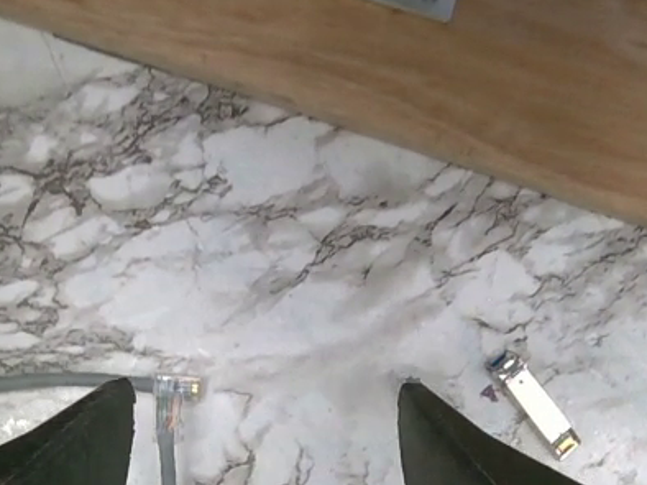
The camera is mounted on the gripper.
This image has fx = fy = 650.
Along the tool's pointing axis, how far past the tip is the wooden board at (590,78)?
A: 48.8 cm B: 22.6 cm C: 227.3 cm D: 105.3 cm
B: 22.6 cm

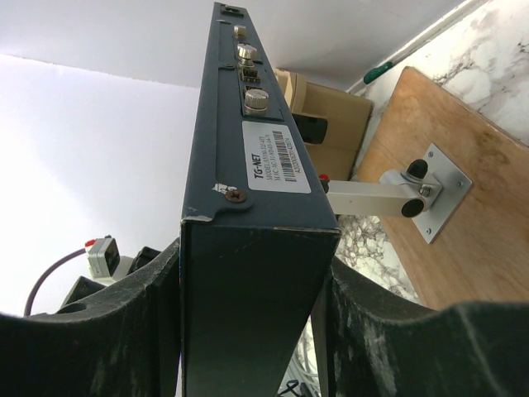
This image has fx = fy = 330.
Along the tool's pointing axis, how far past the tip is the wooden board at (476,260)?
A: 23.7 cm B: 14.8 cm C: 9.3 cm
C: 9.3 cm

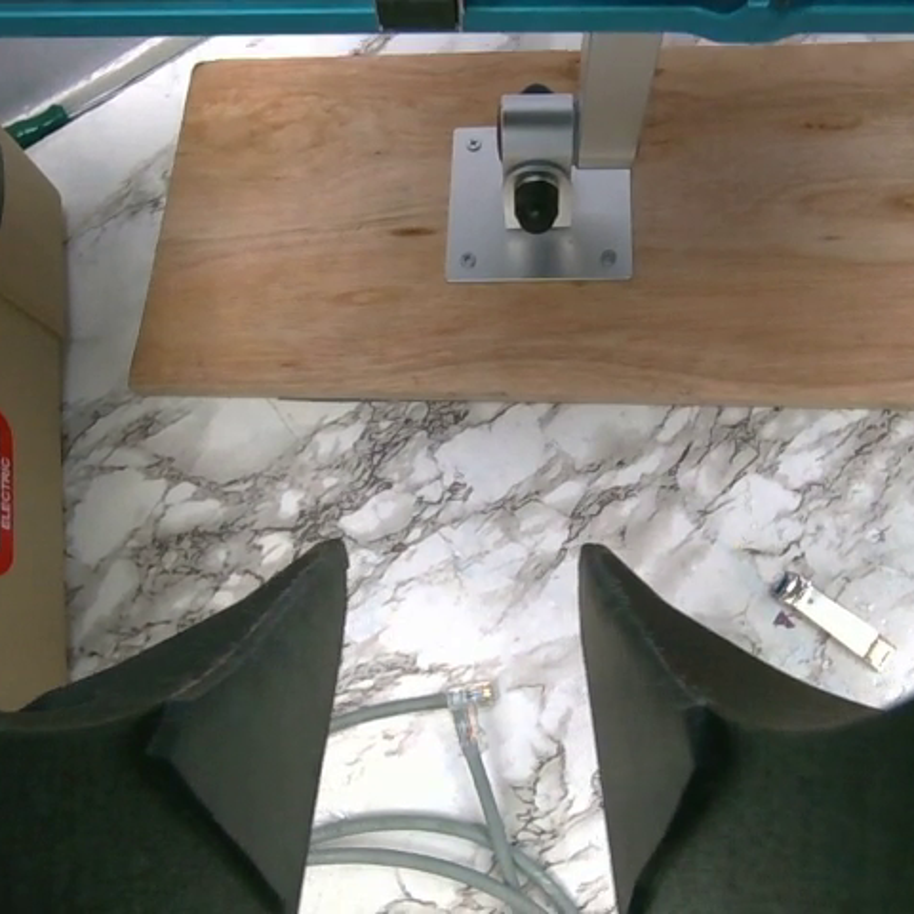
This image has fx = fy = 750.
Along the tool's pointing axis, how far past the tip is the wooden board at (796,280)?
A: 24.1 cm B: 48.4 cm C: 17.0 cm D: 34.2 cm
A: 24.1 cm

